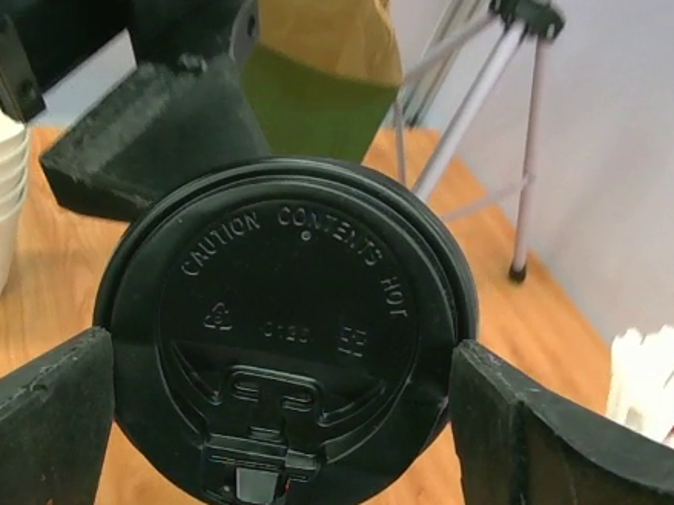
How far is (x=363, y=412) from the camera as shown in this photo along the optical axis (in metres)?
0.150

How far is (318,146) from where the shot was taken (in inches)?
17.35

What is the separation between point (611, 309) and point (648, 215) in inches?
4.49

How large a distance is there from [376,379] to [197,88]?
99 millimetres

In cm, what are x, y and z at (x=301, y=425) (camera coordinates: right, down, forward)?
(-0.8, 4.0, 15.0)

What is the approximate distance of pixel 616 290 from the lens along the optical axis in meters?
0.749

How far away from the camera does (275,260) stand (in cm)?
14.4

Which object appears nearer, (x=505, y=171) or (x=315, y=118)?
(x=315, y=118)

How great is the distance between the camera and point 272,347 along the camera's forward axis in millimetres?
148

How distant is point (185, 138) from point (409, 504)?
0.426 metres

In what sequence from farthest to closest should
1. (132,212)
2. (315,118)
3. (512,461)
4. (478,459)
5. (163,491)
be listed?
(163,491) > (315,118) > (132,212) > (478,459) > (512,461)

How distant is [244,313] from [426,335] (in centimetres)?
4.1

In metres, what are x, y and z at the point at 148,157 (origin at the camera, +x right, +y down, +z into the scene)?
(-0.050, -0.025, 0.173)

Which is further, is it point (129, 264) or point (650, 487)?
point (129, 264)

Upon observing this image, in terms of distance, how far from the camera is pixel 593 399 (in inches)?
27.00

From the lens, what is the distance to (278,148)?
44.4cm

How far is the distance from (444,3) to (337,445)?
832 mm

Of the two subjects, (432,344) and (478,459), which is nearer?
(478,459)

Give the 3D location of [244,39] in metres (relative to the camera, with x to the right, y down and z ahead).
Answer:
(-0.032, -0.074, 0.230)

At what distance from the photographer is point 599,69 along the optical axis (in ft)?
2.448

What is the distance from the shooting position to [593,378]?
27.91 inches

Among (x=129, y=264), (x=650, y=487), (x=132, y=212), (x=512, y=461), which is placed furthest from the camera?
(x=132, y=212)

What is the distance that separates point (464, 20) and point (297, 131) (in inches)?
21.49
